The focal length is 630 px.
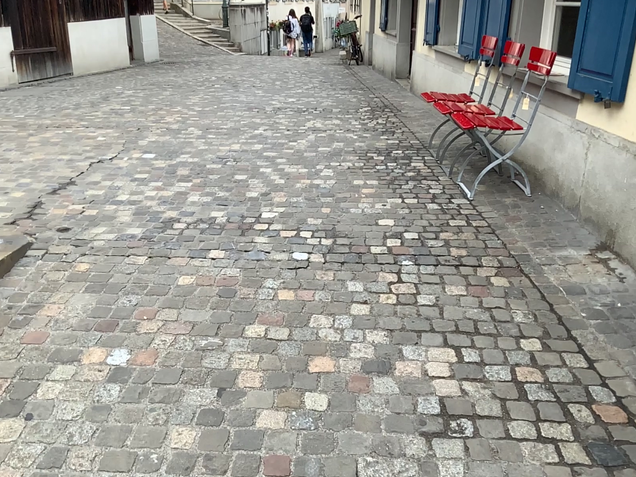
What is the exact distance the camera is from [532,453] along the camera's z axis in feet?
6.37

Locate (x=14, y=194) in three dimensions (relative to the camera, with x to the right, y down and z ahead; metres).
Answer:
(-1.97, -0.29, 4.08)

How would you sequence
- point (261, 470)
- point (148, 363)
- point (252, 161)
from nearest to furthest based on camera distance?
point (261, 470), point (148, 363), point (252, 161)

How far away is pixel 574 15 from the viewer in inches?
142

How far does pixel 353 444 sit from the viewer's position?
197 centimetres

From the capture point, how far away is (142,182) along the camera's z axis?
4.43m

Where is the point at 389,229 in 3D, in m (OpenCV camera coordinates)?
(0.41, -0.05, 3.61)

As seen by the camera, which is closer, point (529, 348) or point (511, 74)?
point (529, 348)

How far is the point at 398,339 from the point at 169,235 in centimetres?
155

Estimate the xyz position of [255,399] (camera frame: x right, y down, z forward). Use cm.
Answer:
(-21, 55, 217)

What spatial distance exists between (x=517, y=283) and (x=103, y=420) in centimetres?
192

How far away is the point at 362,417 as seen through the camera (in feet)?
6.87

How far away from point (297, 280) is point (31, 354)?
1177 mm

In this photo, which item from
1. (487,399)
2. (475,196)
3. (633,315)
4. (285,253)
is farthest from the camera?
(475,196)

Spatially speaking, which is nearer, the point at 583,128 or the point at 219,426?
the point at 219,426

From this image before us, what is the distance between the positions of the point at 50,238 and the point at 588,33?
3.11 metres

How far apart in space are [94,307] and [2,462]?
93 cm

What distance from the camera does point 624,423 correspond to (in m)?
2.08

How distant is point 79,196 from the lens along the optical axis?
410 centimetres

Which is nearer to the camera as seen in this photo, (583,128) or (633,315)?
(633,315)

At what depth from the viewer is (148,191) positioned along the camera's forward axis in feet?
13.9

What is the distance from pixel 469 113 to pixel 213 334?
7.96ft

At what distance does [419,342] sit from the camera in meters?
2.51
